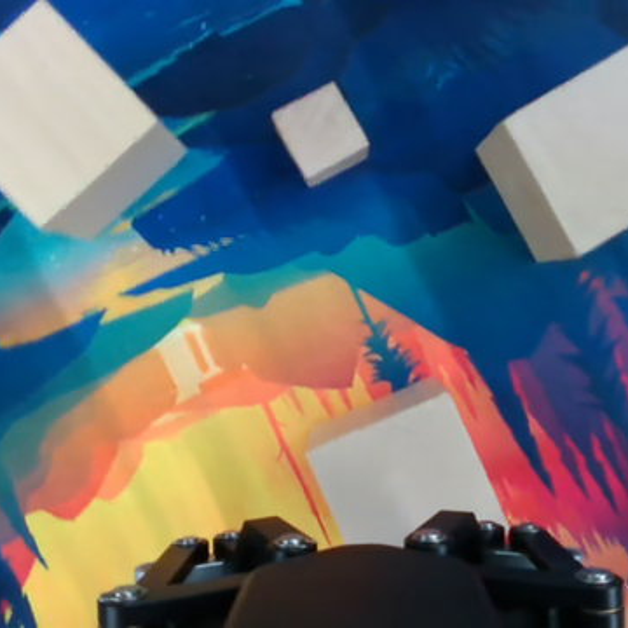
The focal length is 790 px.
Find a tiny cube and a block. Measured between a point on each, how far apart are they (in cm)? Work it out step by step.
Tiny cube: at (318, 128), depth: about 31.9 cm
Block: at (39, 112), depth: about 28.6 cm
Gap in the image plane: about 9.9 cm
Depth gap = 31.9 - 28.6 = 3.3 cm
Straight-line distance = sqrt(gap in the image plane^2 + depth gap^2) = sqrt(9.9^2 + 3.3^2) = 10.4 cm
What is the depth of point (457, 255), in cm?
35.2
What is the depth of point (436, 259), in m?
0.352
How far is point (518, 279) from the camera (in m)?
0.353
